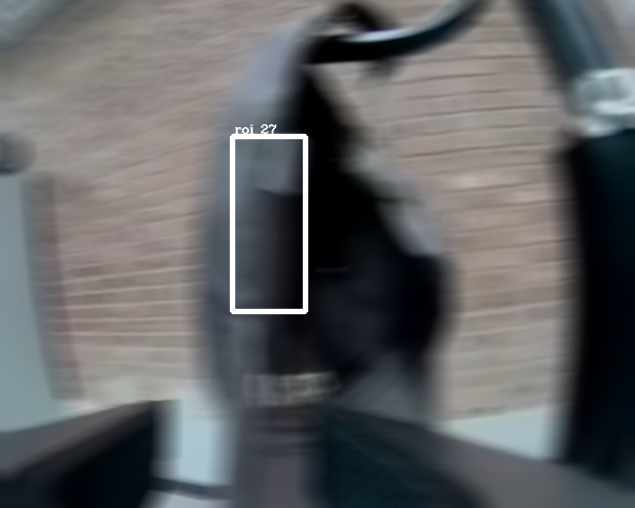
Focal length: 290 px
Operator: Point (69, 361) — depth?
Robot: 98.1 cm
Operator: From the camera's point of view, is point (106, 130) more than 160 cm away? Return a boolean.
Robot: false
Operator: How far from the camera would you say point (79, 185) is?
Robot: 92.7 cm
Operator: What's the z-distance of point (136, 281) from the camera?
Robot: 93.9 cm
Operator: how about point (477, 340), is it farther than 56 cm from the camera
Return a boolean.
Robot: true
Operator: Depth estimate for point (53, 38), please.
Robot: 89.0 cm
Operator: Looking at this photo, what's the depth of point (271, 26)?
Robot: 86.6 cm
